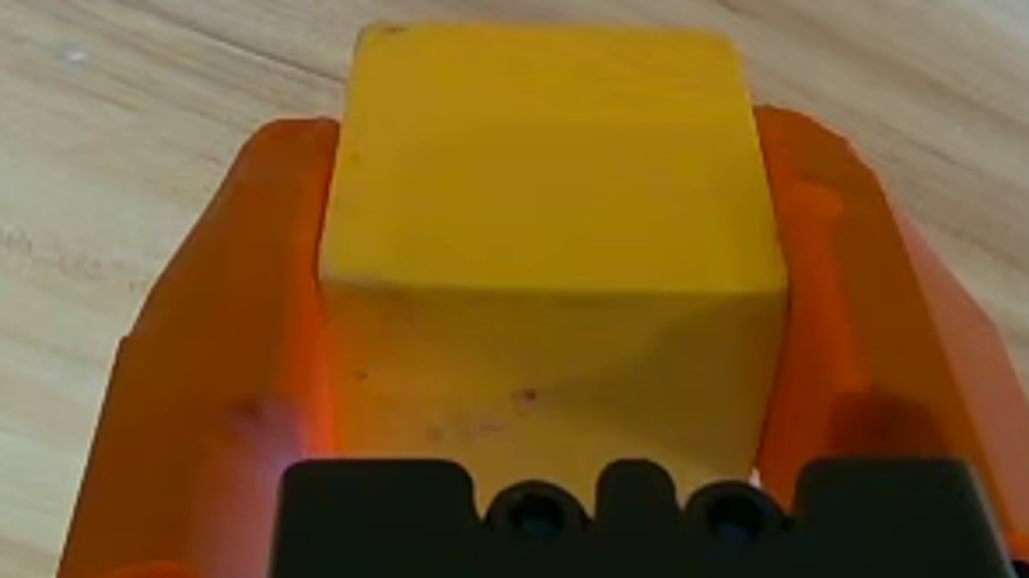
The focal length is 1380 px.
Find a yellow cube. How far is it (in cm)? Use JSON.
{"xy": [554, 257], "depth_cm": 12.1}
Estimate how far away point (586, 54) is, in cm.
14.1
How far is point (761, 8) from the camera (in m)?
0.227
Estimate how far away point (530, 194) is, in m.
0.127
